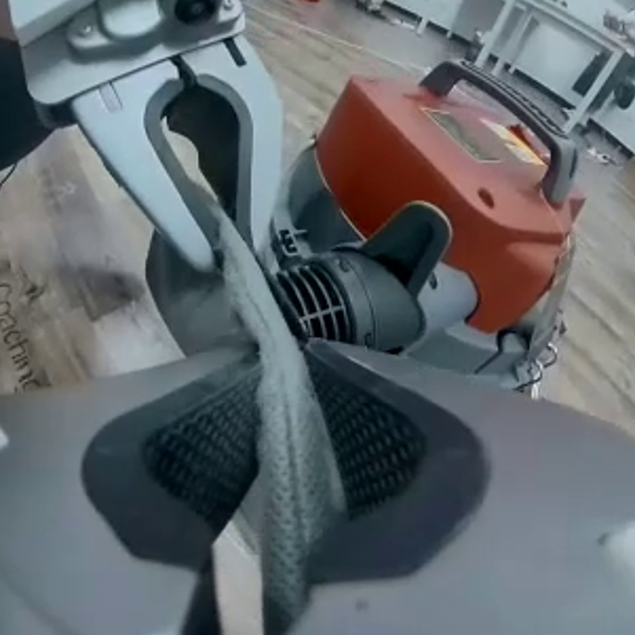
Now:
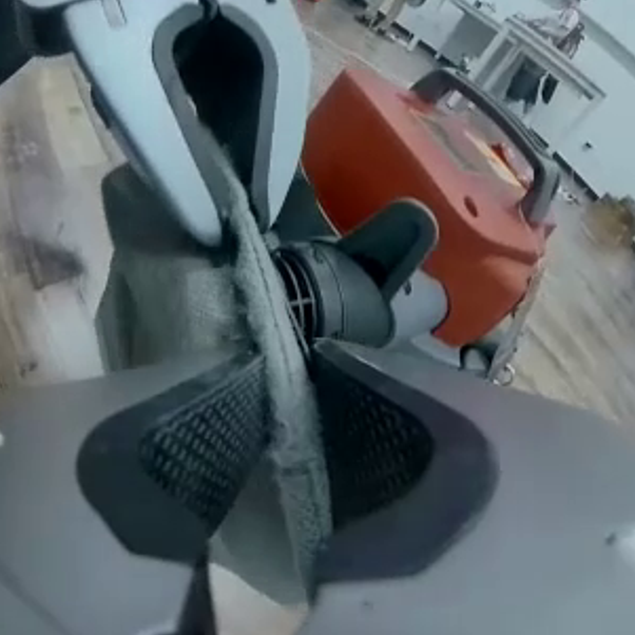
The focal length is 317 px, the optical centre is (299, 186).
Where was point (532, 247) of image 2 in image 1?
[556, 228]
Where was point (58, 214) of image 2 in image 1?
[103, 246]
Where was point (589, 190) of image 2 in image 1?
[624, 148]
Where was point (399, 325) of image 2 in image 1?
[430, 319]
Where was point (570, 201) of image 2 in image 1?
[605, 162]
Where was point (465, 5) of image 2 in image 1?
out of view
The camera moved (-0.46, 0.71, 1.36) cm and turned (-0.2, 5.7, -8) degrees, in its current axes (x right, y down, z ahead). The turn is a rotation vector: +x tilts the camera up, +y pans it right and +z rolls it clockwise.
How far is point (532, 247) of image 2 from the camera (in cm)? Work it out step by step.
Same point in image 1: (556, 228)
Lens distortion: too large to triangulate
Estimated depth ≈ 16.7 cm
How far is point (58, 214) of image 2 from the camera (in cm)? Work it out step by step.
Same point in image 1: (103, 246)
Lens distortion: too large to triangulate
Estimated depth ≈ 45.8 cm
